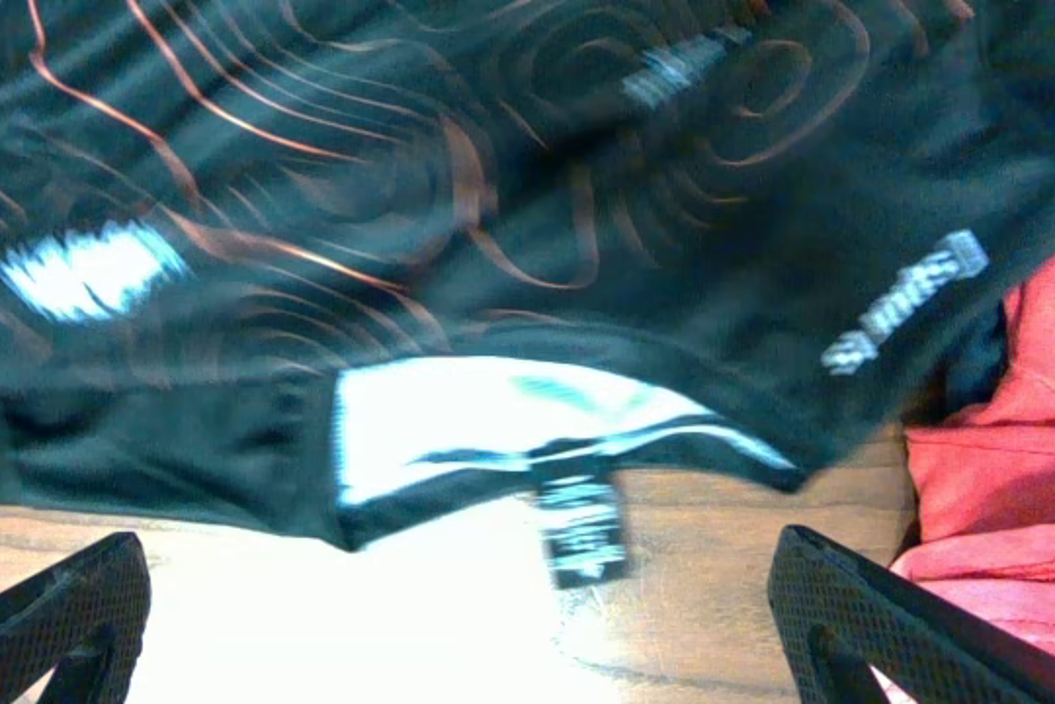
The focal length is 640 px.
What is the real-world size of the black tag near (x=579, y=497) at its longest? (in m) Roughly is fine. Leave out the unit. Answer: 0.05
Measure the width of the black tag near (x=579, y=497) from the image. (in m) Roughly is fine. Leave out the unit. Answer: 0.03
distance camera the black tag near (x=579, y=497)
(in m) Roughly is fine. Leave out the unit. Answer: 0.24
